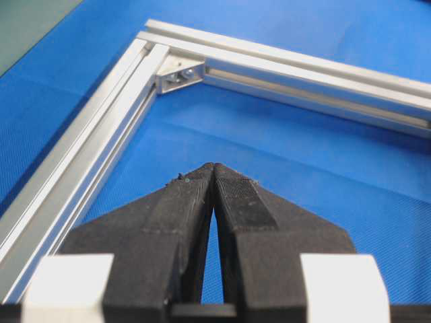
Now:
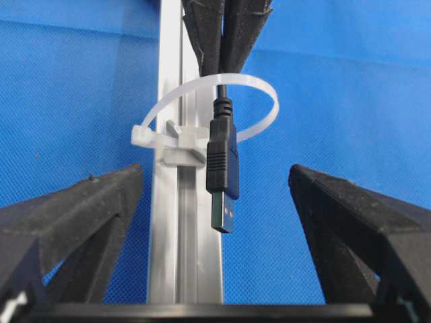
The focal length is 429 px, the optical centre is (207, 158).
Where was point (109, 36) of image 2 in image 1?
[425, 206]
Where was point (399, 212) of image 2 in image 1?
on the gripper
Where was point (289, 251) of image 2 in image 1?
out of view
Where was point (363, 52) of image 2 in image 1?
out of view
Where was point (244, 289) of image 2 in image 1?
out of view
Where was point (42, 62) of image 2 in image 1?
[369, 222]
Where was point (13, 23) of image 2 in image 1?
[340, 178]
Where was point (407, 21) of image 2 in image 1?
out of view
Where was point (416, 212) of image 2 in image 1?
on the gripper
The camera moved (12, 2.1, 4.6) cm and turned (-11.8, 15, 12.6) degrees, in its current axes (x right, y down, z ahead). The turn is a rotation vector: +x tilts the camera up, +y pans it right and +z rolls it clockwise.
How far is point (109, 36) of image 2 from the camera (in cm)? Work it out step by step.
Same point in image 1: (425, 206)
Lens distortion: small
Corrected for the turn = (425, 206) rotated by (11.8, -15, -12.6) degrees = (295, 84)
Shift in x = 295 - 109 = 186 px
Pixels from centre = 295 - 207 = 88 px
Depth = (focal length * move right - pixels from centre * move ahead) / shift = (429 * 12 - 88 * 4.6) / 186 = (5148 - 404.8) / 186 = 4743.2 / 186 = 25.5 cm
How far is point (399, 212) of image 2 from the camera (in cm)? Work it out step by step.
Same point in image 1: it moves with the camera, so can't triangulate
Depth by eye ~ 9.5 cm
